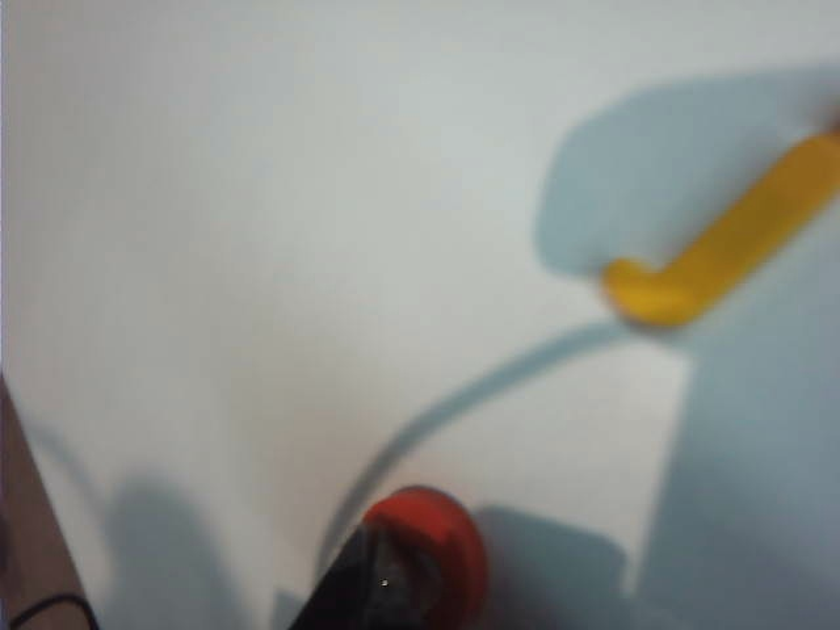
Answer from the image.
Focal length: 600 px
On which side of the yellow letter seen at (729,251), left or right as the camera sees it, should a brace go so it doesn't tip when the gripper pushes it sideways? right
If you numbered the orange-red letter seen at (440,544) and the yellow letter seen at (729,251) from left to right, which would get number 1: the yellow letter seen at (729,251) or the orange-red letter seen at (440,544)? the orange-red letter
